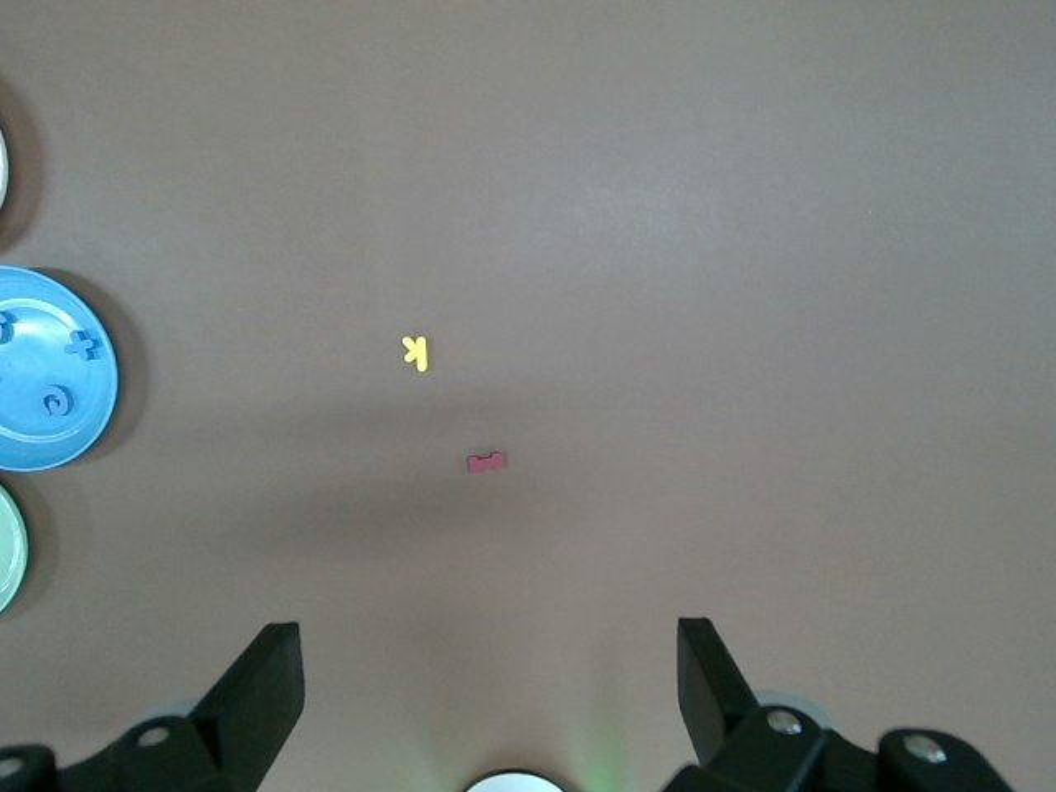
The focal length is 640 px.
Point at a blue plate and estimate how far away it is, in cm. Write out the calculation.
Pixel: (56, 353)
Edges: (59, 284), (59, 464)
Apparent size = 464 − 284 = 180 px
Actual size ≈ 17.4 cm
Depth = focal length × actual size / apparent size = 640 × 17.4 / 180 = 61.9 cm
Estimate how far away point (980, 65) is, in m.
0.583
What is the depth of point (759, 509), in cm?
65.5
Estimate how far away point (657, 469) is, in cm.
64.8
